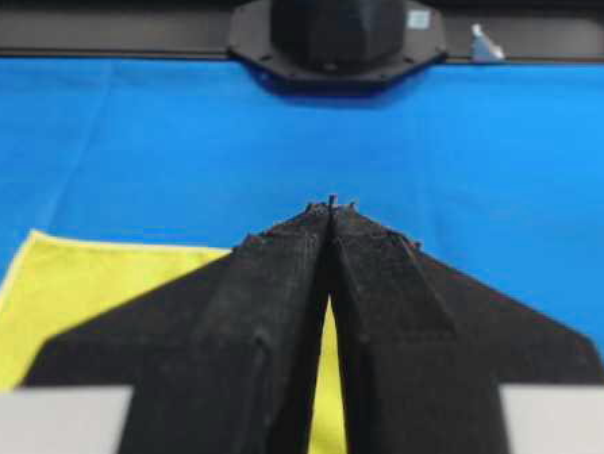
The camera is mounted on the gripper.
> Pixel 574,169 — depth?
66.1 centimetres
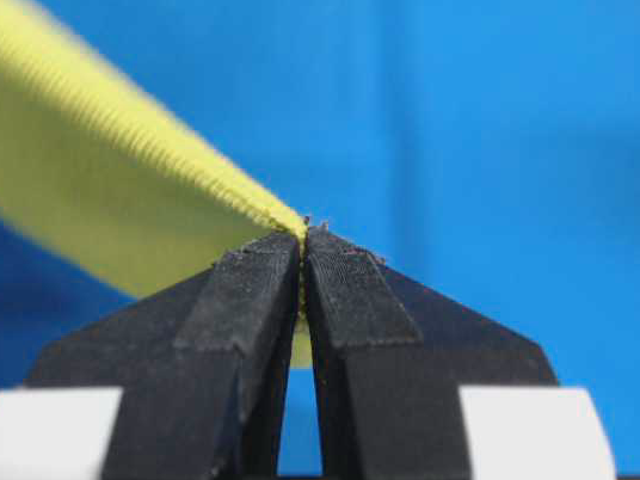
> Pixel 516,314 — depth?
31.1 centimetres
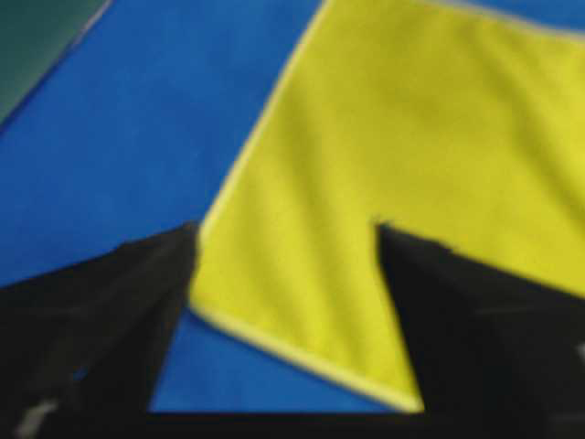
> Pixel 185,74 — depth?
38.0 centimetres
